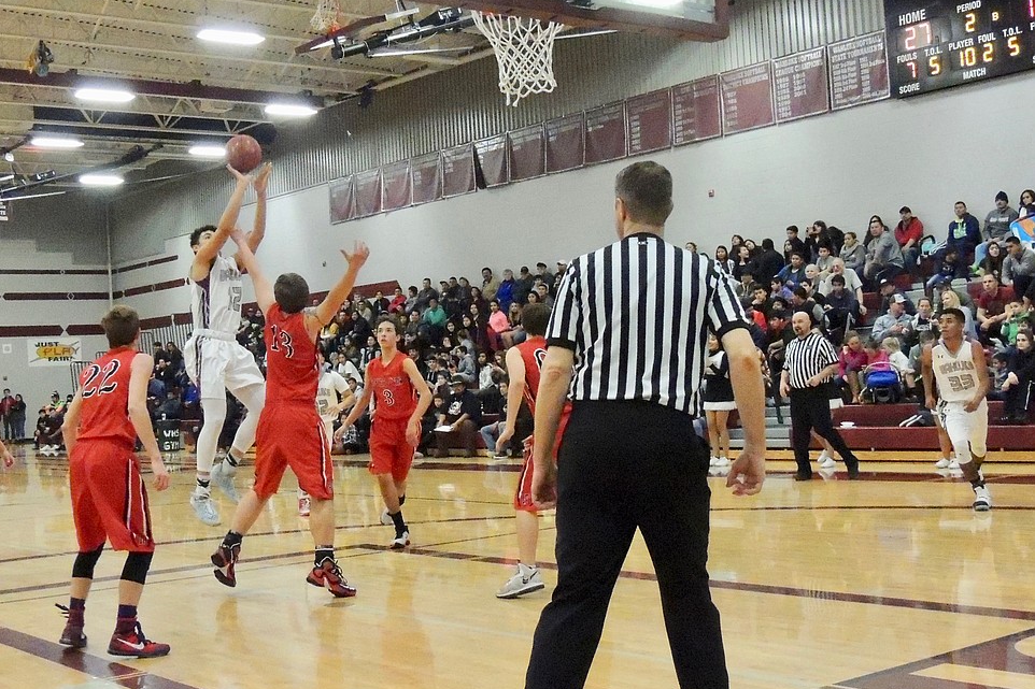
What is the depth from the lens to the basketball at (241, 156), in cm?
762.1
